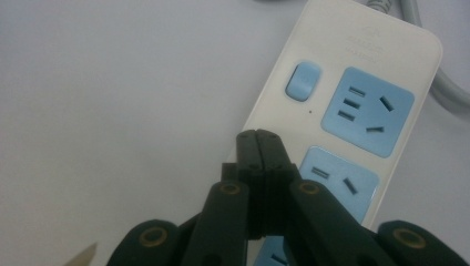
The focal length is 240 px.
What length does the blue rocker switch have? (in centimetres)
1.9 cm.
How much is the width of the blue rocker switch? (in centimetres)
1.2 cm.
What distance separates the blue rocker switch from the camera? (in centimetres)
11.5 cm.
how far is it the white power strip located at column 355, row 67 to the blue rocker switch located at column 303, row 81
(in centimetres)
2.6 cm.
